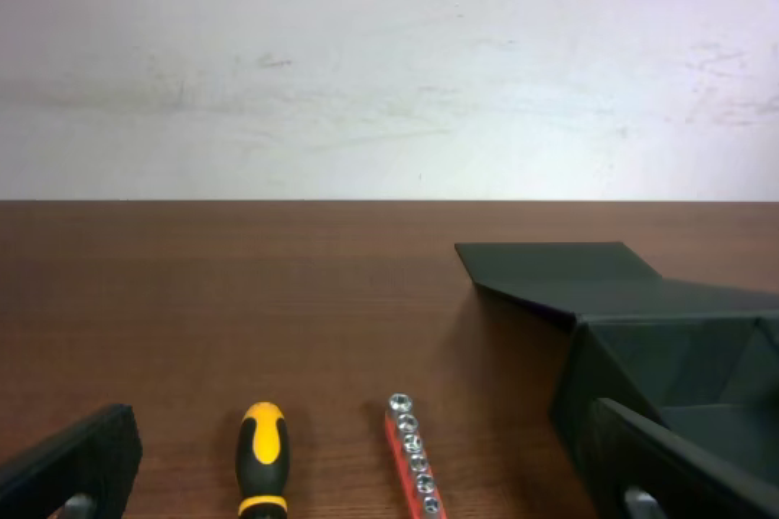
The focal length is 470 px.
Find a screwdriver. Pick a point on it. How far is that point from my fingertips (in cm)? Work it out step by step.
Where the fingertips would meet: pixel (358, 426), depth ≈ 9.5 cm
Screwdriver: pixel (261, 466), depth ≈ 24.4 cm
Forward = object depth - fingertip depth = 24.4 - 9.5 = 14.9 cm
Right of the fingertips ≈ -5.2 cm
Down from the fingertips ≈ 7.4 cm
Distance = √(forward² + right² + down²) = √(14.9² + (-5.2)² + 7.4²) = 17.4 cm
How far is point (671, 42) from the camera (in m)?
0.562
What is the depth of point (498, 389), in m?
0.339
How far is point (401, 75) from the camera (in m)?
0.551
